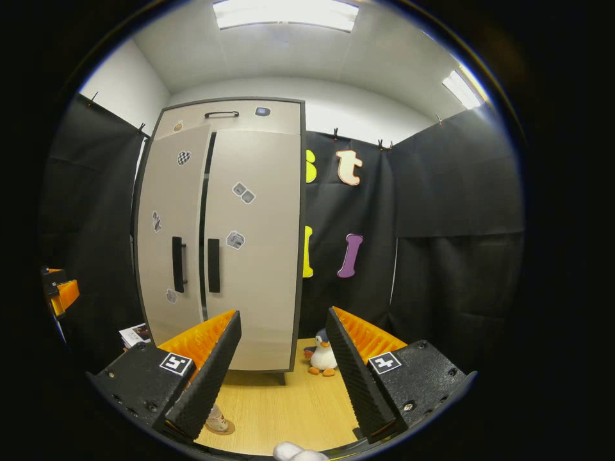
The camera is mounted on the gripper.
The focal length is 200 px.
Q1. Can you measure point x=289, y=303 to point x=246, y=132 (meters)? Round it.
A1. 0.54 m

Q2. Can you measure point x=377, y=334 to point x=161, y=209 (meters)? Round it.
A2. 0.53 m

Q3. Can you measure point x=319, y=303 to point x=424, y=307 (meters)? Round it.
A3. 0.67 m

Q4. How far does point x=319, y=303 lie from the point of view of this shot (meters)? Round it.
A4. 1.03 m

Q5. Next: point x=246, y=132 or point x=424, y=307, which is closer to the camera?
A5. point x=246, y=132

Q6. the depth at point x=161, y=209 (meters)? Round it.
A6. 0.39 m

Q7. How far back from the lens is point x=157, y=226 (meters)? Round it.
A7. 0.39 m

Q8. How do point x=289, y=303 and point x=377, y=334 compare, which is closer to the camera?
A8. point x=377, y=334

